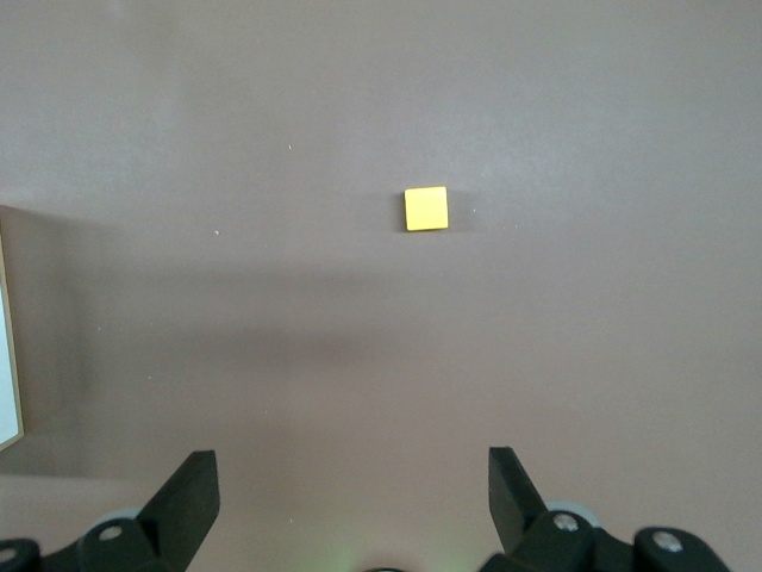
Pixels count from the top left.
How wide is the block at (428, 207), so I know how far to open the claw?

Somewhere near 52 millimetres.

